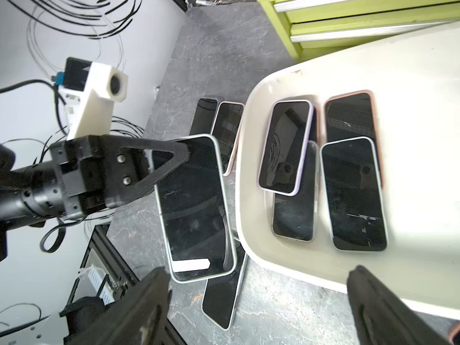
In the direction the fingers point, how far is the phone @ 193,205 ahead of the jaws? 0.13 metres
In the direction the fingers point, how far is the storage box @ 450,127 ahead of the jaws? 0.20 metres
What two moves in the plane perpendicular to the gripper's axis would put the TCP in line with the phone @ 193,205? left: 0.08 metres; down: 0.06 metres
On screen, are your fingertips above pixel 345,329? yes
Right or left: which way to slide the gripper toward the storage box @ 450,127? right
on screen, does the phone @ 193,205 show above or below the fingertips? above
